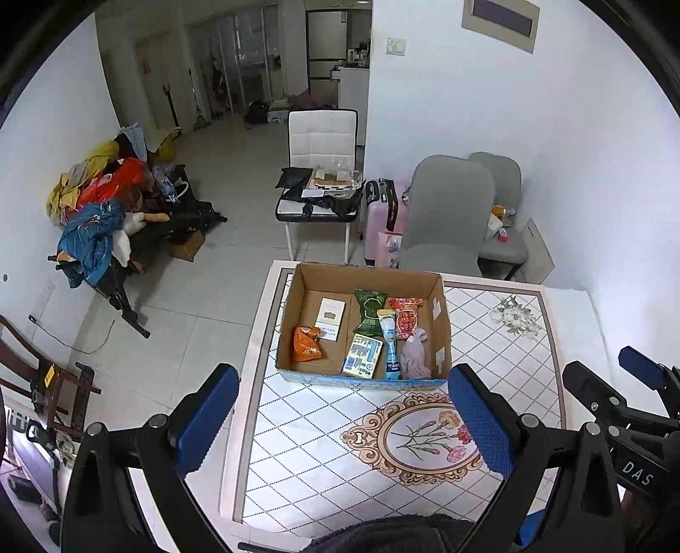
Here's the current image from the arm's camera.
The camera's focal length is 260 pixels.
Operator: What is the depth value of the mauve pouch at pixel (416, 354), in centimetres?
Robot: About 54.7 centimetres.
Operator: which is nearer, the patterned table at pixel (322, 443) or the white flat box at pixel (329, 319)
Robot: The patterned table.
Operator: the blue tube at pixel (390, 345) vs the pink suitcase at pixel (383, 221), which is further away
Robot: The pink suitcase.
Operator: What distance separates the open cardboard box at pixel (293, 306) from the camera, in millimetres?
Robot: About 580 millimetres.
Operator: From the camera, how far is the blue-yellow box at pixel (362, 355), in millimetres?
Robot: About 540 millimetres.
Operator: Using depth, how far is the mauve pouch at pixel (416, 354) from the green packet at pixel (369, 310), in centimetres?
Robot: About 14.8 centimetres.
